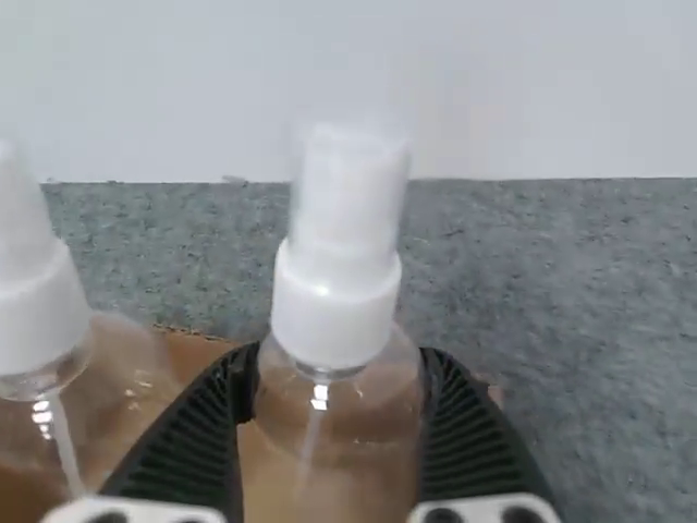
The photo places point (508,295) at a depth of 33 centimetres.
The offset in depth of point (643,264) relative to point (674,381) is 6 centimetres.
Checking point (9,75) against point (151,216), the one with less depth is point (9,75).
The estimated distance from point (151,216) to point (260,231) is 8 centimetres.
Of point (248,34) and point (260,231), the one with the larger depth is point (260,231).
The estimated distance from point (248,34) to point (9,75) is 15 centimetres.
